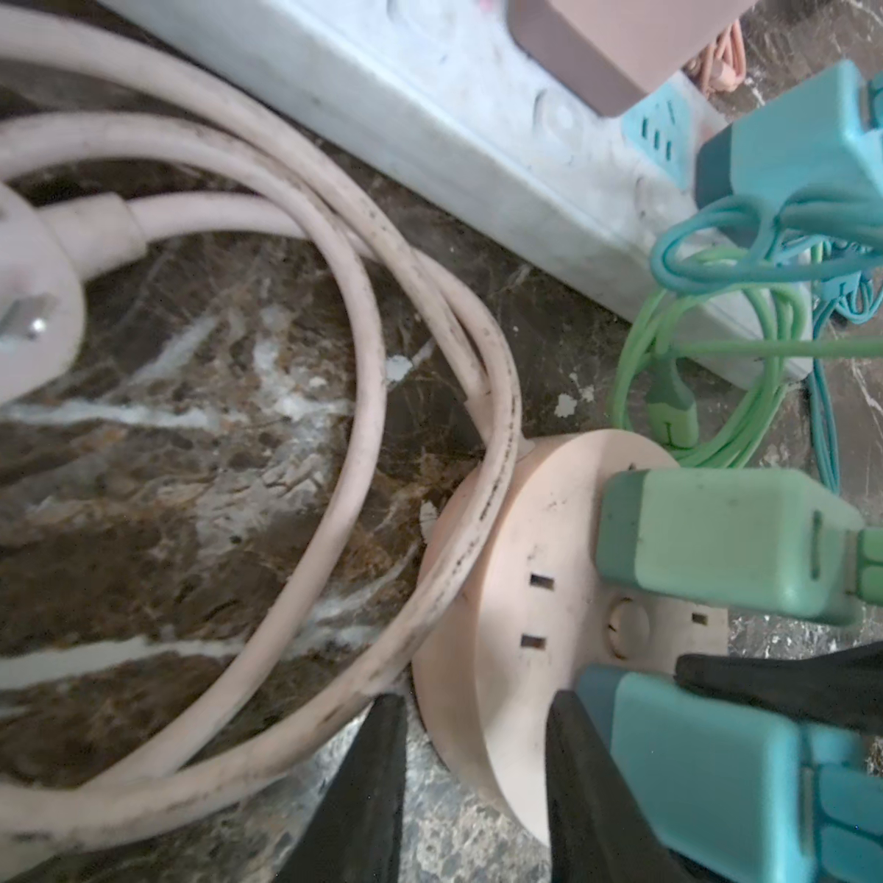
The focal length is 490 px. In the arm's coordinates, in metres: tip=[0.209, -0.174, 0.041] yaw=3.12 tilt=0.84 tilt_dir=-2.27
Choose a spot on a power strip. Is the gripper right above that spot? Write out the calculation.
Power strip: at (413, 81)
Going straight down, the gripper lands at: (389, 682)
Error right in the image ≈ -0.014 m, after correcting for the viewing angle (in raw pixels, the point is right of the landing spot)
Error up in the image ≈ 0.124 m
Image right, in the arm's axes = (cos(yaw), sin(yaw)) = (cos(3.12), sin(3.12)) = (-1.000, 0.022)
Image up, in the arm's axes = (-sin(yaw), cos(yaw)) = (-0.022, -1.000)
Move = error right * image right + error up * image up = -0.014 * (-1.000, 0.022) + 0.124 * (-0.022, -1.000) = (0.011, -0.124) m
New position = tip + move = (0.209, -0.174) + (0.011, -0.124) = (0.220, -0.298) m
Length of the move = sqrt(0.011^2 + (-0.124)^2) = 0.124 m
Lined up (within 0.02 m)? 0.124 >= 0.02, so no
